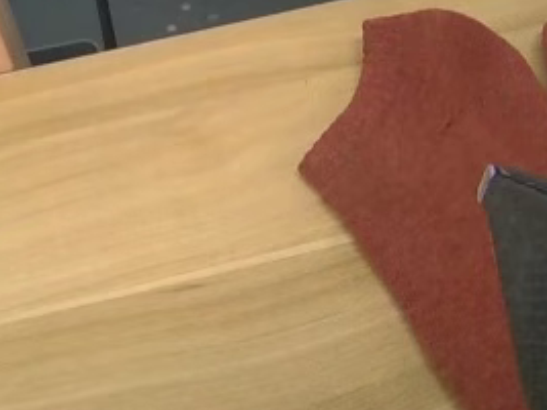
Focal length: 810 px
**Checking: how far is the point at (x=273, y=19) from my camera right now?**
Approx. 14.1 in.

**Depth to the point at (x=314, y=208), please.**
Approx. 12.5 in.

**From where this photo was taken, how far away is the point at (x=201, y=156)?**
Approx. 13.1 in.

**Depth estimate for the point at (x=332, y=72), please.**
Approx. 13.5 in.

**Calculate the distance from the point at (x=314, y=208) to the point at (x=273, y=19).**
Approx. 3.7 in.

